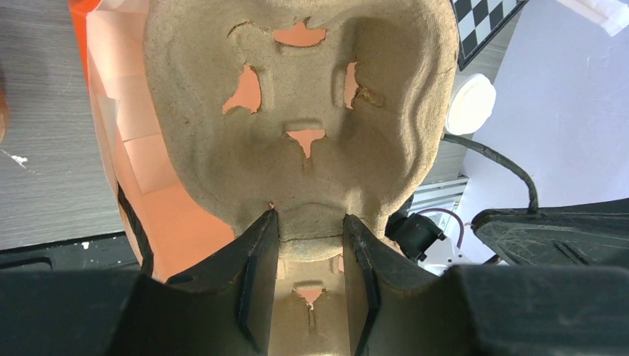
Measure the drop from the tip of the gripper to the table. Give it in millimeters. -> 279
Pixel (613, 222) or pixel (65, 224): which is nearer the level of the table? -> pixel (65, 224)
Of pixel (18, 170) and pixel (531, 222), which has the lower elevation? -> pixel (18, 170)
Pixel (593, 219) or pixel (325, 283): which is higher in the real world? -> pixel (593, 219)
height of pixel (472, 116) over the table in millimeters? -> 122
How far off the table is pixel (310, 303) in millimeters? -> 291
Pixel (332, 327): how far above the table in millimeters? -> 305
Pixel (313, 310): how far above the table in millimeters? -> 294
